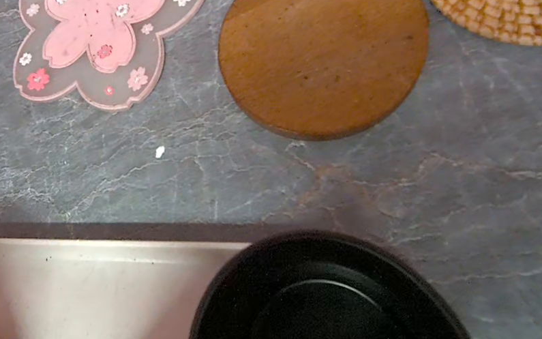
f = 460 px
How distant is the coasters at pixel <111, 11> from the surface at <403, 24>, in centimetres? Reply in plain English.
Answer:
The straight-line distance between the surface at <403, 24> and the coasters at pixel <111, 11> is 18 cm.
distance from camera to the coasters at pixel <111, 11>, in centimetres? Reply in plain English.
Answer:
Judging by eye, the coasters at pixel <111, 11> are 31 cm from the camera.
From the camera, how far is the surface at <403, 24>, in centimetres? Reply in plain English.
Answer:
From the lens, the surface at <403, 24> is about 27 cm away.
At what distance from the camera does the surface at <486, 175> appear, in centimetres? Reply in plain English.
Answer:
The camera is separated from the surface at <486, 175> by 26 cm.
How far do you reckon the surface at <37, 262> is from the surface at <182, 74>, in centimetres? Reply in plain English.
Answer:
Going straight from the surface at <37, 262> to the surface at <182, 74> covers 14 cm.
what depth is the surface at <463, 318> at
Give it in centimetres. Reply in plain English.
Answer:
The range from the camera to the surface at <463, 318> is 24 cm.
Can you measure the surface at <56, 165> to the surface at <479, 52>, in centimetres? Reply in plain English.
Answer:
The distance separating the surface at <56, 165> and the surface at <479, 52> is roughly 25 cm.
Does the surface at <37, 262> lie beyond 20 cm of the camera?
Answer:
yep
